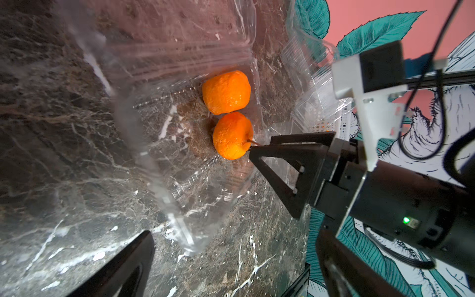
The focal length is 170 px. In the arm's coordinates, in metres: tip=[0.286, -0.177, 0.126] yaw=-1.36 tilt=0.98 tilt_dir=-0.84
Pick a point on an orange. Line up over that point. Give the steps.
Orange: pixel (226, 90)
Spot straight below the gripper: (143, 196)
Gap right in the image ≈ 0.069 m
Gap up in the image ≈ 0.103 m
Image right, in the arm's axes = (cos(yaw), sin(yaw)) = (cos(-1.36), sin(-1.36)) = (0.209, -0.978)
Image up, in the arm's axes = (-sin(yaw), cos(yaw)) = (0.978, 0.209)
Move = gap right · image right + gap up · image up = 0.069 · (0.209, -0.978) + 0.103 · (0.978, 0.209) = (0.115, -0.046) m
New position = tip + move = (0.286, -0.177) + (0.115, -0.046) = (0.401, -0.223) m
Length of the move = √(0.115² + (-0.046)²) = 0.124 m
Lined up before moving (within 0.02 m)? 0.124 ≥ 0.02, so no
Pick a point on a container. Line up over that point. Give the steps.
Container: pixel (162, 45)
Spot straight below the gripper: (143, 196)
Gap right in the image ≈ 0.020 m
Gap up in the image ≈ 0.142 m
Image right, in the arm's axes = (cos(yaw), sin(yaw)) = (cos(-1.36), sin(-1.36)) = (0.209, -0.978)
Image up, in the arm's axes = (-sin(yaw), cos(yaw)) = (0.978, 0.209)
Move = gap right · image right + gap up · image up = 0.020 · (0.209, -0.978) + 0.142 · (0.978, 0.209) = (0.143, 0.010) m
New position = tip + move = (0.286, -0.177) + (0.143, 0.010) = (0.429, -0.167) m
Length of the move = √(0.143² + 0.010²) = 0.143 m
Lined up before moving (within 0.02 m)? 0.143 ≥ 0.02, so no
